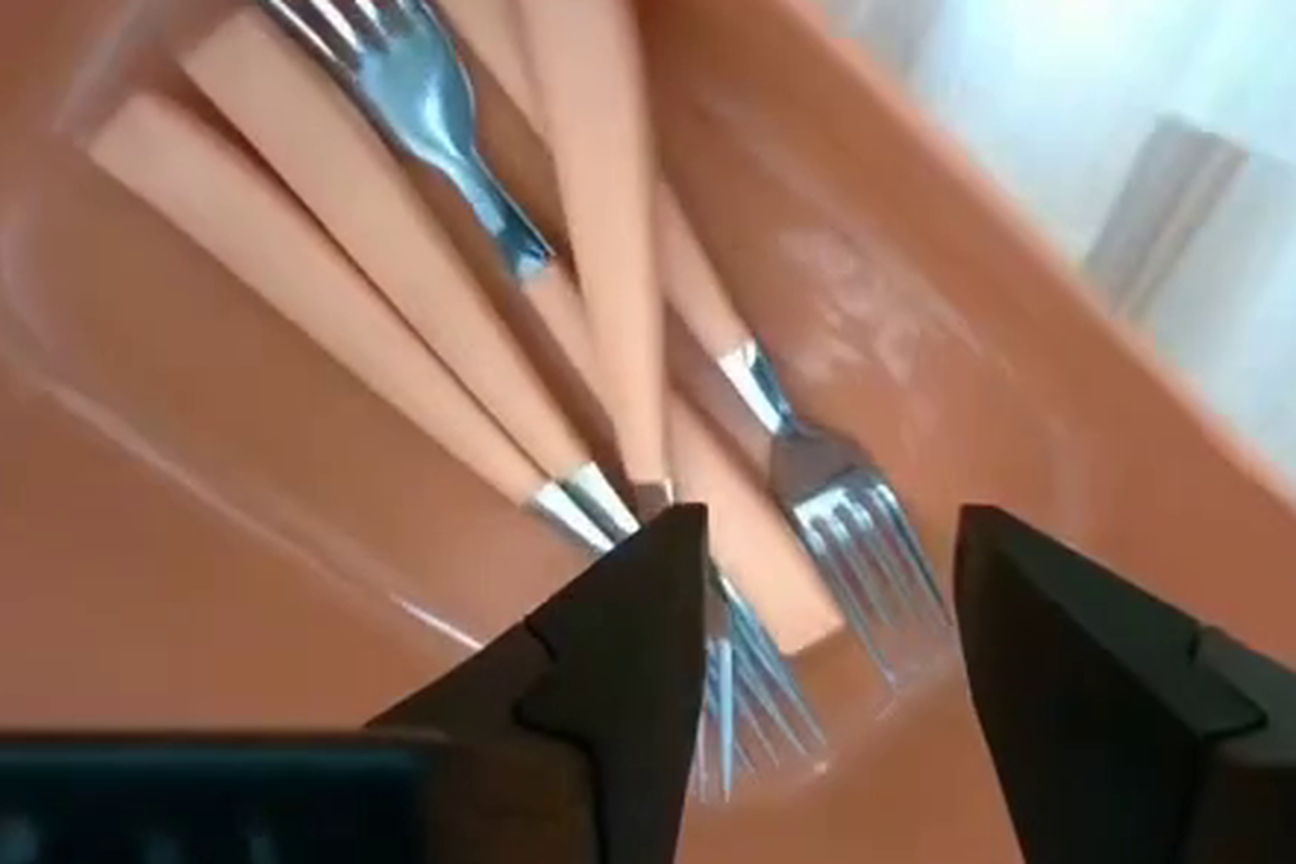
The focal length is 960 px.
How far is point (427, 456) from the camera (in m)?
0.218
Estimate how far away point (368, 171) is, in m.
0.188
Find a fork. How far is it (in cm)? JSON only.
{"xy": [368, 36], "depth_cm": 18.1}
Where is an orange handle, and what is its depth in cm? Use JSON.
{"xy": [154, 148], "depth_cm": 18.4}
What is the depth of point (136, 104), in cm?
18.1
